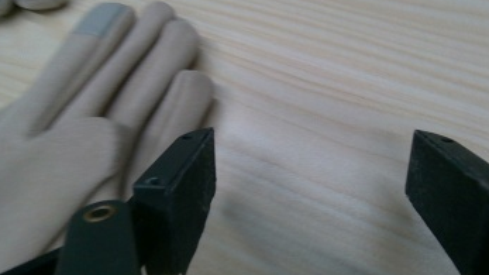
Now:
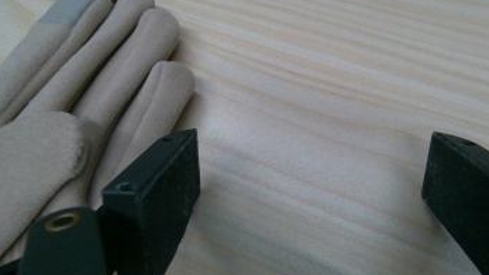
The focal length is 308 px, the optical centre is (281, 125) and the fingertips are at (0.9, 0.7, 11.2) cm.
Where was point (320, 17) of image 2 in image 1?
[330, 27]
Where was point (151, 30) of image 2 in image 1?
[173, 40]
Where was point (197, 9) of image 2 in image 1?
[215, 20]
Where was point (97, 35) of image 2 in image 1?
[126, 46]
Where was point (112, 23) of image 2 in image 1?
[138, 34]
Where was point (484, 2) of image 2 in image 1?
[486, 12]
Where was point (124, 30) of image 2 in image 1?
[149, 40]
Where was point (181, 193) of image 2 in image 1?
[201, 189]
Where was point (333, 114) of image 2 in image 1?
[342, 120]
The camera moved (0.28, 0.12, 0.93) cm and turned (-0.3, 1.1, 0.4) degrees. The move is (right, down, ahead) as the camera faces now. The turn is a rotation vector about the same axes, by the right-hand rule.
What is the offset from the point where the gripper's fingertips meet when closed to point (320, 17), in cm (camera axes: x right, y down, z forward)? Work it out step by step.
In image 1: (330, 27)
Lens distortion: small
Corrected for the turn = (330, 27) rotated by (0.3, -1.1, -0.4) degrees = (323, 25)
Parallax in y = 25 − 17 = 8 px, too small to triangulate
Depth ≈ 14.5 cm
Right of the camera = (x − centre x) × depth / focal length = (320 − 281) × 14.5 / 308 = 1.8 cm
Down from the camera = (y − centre y) × depth / focal length = (17 − 125) × 14.5 / 308 = -5.1 cm
From the fingertips = (right, down, depth) − fingertips = (1.8, -5.1, 14.5) − (0.9, 0.7, 11.2) = (0.9, -5.8, 3.3) cm
Between the fingers? no
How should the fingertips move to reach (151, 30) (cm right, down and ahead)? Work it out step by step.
In image 1: (173, 40)
Lens distortion: small
Corrected for the turn = (173, 40) rotated by (0.3, -1.1, -0.4) degrees = (166, 38)
Parallax in x = 166 − 151 = 15 px
Pixels from centre = 166 − 281 = -115 px
Depth = (focal length × move right − pixels from centre × move ahead) / parallax = (308 × 0.28 − (-115) × 0.93) / 15 = (86.24 − (-106.95)) / 15 = 193.19 / 15 = 12.9 cm
Right of the camera = (x − centre x) × depth / focal length = (151 − 281) × 12.9 / 308 = -5.4 cm
Down from the camera = (y − centre y) × depth / focal length = (30 − 125) × 12.9 / 308 = -4.0 cm
From the fingertips = (right, down, depth) − fingertips = (-5.4, -4.0, 12.9) − (0.9, 0.7, 11.2) = (-6.3, -4.7, 1.7) cm
Between the fingers? no
